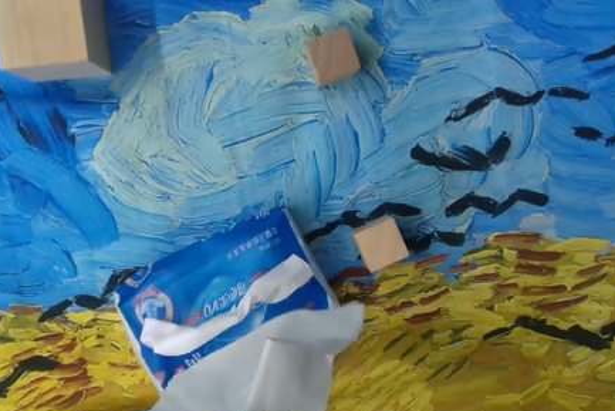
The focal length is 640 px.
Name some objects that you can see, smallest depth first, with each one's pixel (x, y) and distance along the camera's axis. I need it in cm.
1. white tissue: [283, 280]; 41.7 cm
2. wooden block: [333, 57]; 43.7 cm
3. blue tissue pack: [202, 280]; 44.1 cm
4. wooden block: [379, 243]; 44.9 cm

